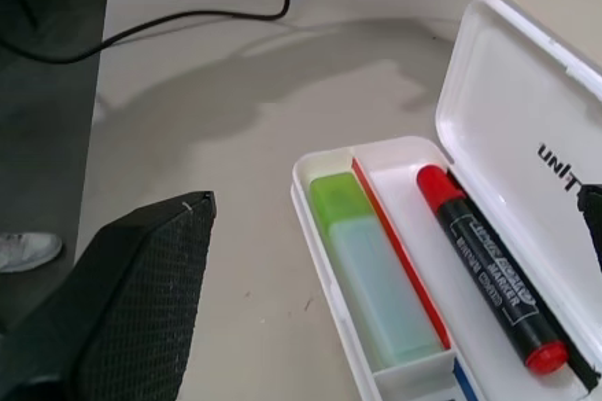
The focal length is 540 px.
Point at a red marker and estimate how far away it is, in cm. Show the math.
Pixel: (502, 282)
Endpoints: (474, 278), (511, 255)
Size in the image = √((511 - 474)² + (278 - 255)²) = 44 px
Real size ≈ 2.1 cm
Depth = focal length · real size / size in the image = 540 · 2.1 / 44 = 25.8 cm
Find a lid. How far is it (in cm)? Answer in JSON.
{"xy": [532, 127], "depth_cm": 25.5}
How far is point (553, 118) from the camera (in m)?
0.24
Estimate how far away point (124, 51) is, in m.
0.44
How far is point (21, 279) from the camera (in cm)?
109.3
